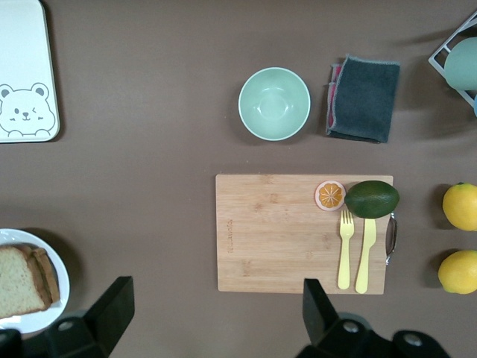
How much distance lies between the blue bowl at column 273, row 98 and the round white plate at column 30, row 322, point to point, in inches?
~27 inches.

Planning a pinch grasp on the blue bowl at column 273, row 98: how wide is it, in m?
~0.12 metres.

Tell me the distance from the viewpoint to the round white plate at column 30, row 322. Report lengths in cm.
~61 centimetres.

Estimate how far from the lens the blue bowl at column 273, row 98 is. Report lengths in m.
~0.53 metres.

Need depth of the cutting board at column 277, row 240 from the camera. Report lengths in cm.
~56 centimetres.

